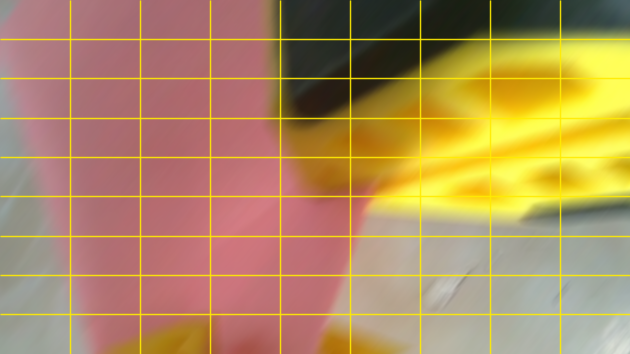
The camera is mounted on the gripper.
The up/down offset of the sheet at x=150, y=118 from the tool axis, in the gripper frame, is 23 mm up.
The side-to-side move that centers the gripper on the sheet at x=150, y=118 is 31 mm to the left.
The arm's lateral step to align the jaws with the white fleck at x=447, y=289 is 49 mm to the right.
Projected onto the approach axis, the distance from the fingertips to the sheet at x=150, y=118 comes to 66 mm.
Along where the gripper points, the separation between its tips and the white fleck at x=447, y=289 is 26 mm.
